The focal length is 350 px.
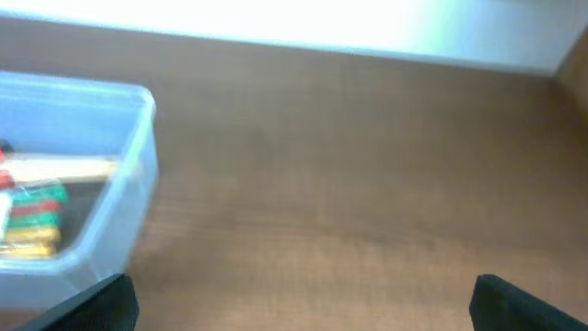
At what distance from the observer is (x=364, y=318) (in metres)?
0.308

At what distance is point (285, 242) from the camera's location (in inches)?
13.89

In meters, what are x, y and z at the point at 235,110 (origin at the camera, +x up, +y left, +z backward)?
(0.076, 0.082, -0.492)

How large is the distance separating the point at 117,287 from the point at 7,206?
0.308 m

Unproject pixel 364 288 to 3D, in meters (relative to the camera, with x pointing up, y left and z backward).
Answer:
(-0.115, -0.066, -0.328)

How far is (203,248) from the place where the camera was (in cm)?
34.0

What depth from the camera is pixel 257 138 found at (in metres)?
0.457

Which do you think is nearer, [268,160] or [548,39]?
[268,160]

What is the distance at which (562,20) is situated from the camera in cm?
61.3

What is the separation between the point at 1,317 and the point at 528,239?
19.98 inches

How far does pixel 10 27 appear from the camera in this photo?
0.582 m

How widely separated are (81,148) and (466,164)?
0.470m

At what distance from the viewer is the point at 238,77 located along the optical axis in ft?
1.811

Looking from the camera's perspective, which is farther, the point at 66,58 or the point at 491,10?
the point at 491,10

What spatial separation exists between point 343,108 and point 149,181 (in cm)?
29.1

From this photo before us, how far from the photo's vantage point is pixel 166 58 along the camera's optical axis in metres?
0.567

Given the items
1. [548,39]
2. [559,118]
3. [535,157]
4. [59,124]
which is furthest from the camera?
[548,39]

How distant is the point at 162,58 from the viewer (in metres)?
0.565

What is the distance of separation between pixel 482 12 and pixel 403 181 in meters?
0.391

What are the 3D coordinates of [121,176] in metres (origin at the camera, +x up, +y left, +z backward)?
(-0.009, 0.130, -0.267)

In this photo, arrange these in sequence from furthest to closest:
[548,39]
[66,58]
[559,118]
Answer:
[548,39]
[559,118]
[66,58]

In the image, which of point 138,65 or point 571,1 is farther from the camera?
point 571,1

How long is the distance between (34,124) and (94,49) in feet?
0.841
